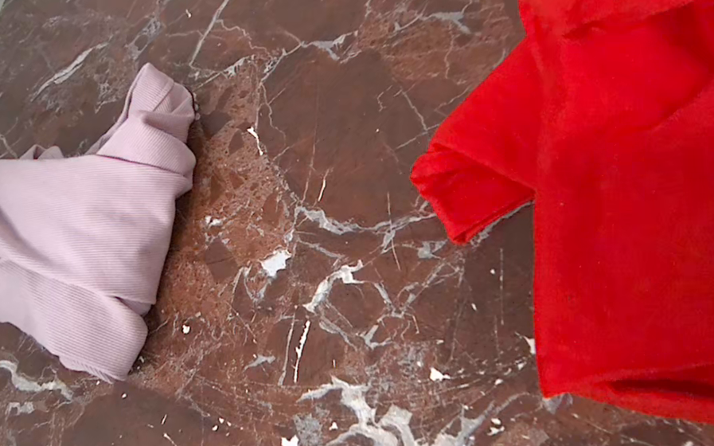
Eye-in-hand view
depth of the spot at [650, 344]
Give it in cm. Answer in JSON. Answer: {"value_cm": 22.5}
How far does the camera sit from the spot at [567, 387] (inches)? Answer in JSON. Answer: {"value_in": 9.4}
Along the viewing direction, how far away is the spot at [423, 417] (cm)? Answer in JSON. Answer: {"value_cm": 27.3}
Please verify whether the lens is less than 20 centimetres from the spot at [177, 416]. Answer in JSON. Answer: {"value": false}
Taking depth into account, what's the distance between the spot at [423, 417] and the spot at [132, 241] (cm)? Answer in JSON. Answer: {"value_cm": 21.6}
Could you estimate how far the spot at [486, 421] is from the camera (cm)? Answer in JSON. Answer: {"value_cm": 26.1}
